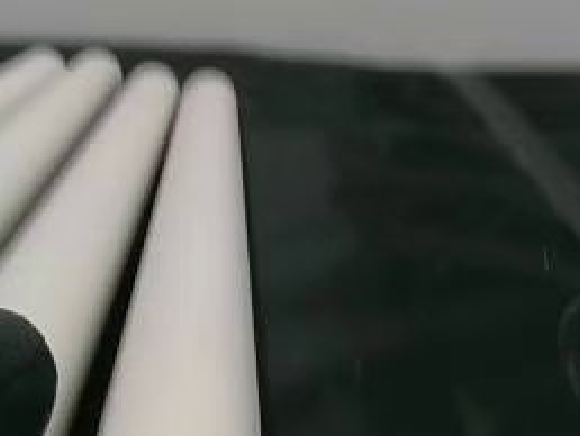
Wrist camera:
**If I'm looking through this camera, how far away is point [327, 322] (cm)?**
Somewhere near 27.1 centimetres.

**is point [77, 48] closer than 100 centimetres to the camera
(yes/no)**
Yes

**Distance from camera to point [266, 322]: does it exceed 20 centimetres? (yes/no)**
Yes

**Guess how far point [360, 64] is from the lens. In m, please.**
Roughly 0.493 metres from the viewpoint.

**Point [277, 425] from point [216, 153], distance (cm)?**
Just about 13.6 centimetres.

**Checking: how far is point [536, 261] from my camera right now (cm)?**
That's 31.2 centimetres.

